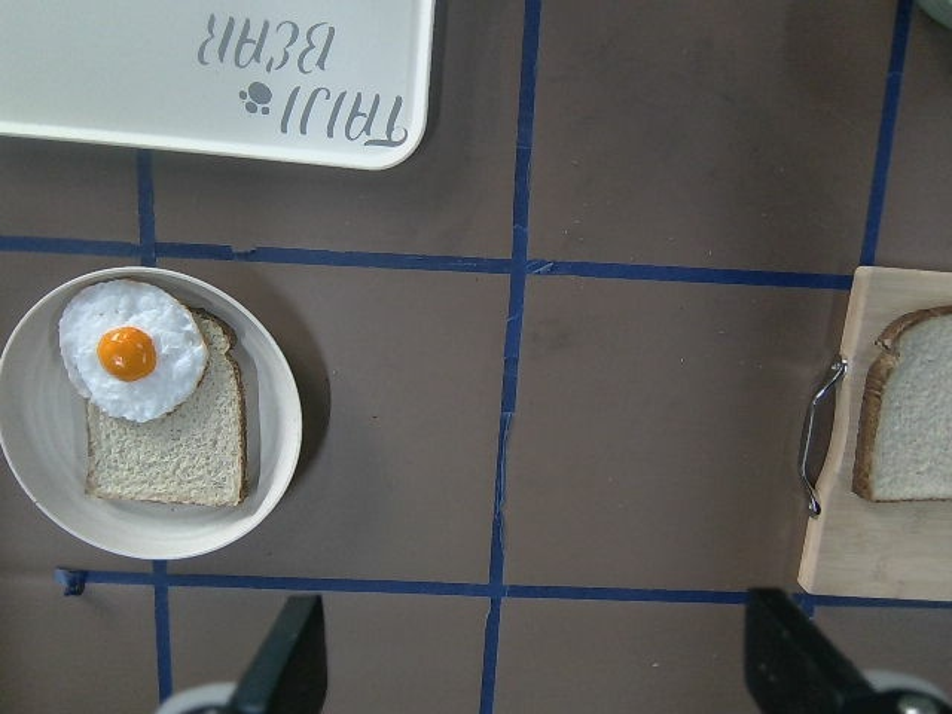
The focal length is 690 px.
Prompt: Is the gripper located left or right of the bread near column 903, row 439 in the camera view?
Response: Left

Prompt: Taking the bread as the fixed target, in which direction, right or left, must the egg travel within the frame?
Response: Right

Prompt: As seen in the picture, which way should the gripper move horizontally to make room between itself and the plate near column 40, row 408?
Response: Right

